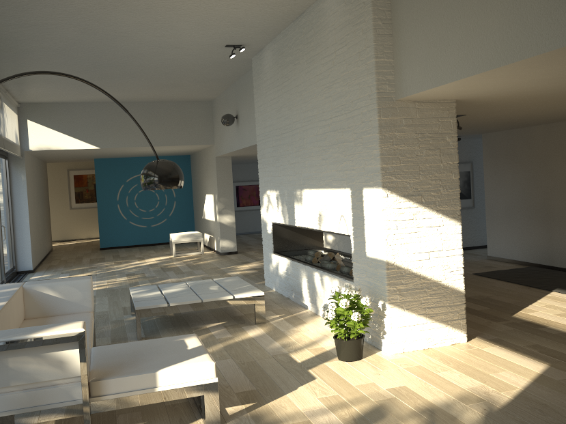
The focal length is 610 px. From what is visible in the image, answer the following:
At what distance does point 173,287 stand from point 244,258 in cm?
475

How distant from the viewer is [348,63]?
501 cm

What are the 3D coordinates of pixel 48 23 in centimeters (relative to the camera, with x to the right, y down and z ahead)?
(-229, -184, 599)

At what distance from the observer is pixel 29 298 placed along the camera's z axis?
5.05 meters

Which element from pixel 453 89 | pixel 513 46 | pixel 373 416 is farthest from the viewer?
pixel 453 89

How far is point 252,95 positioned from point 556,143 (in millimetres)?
4233

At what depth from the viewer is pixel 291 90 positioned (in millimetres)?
6544

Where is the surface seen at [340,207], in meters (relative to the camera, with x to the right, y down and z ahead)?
(0.51, -0.04, 5.41)

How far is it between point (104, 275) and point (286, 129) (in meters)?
4.93

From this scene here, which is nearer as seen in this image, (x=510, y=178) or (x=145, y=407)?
(x=145, y=407)

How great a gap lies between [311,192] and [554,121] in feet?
11.9

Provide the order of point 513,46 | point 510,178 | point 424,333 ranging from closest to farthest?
1. point 513,46
2. point 424,333
3. point 510,178

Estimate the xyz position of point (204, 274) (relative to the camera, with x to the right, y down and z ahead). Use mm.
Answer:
(-1236, 980, 9638)

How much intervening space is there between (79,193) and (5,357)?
15.8 m

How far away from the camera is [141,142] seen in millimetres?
11582

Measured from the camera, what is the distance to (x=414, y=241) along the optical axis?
4678 millimetres

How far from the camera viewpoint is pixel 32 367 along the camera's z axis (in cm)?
321

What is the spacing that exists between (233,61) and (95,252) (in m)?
7.75

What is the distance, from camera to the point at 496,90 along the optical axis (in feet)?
14.2

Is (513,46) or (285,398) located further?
(285,398)

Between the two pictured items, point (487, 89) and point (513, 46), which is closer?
point (513, 46)

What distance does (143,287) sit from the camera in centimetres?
677

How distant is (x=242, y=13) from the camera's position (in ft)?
19.5
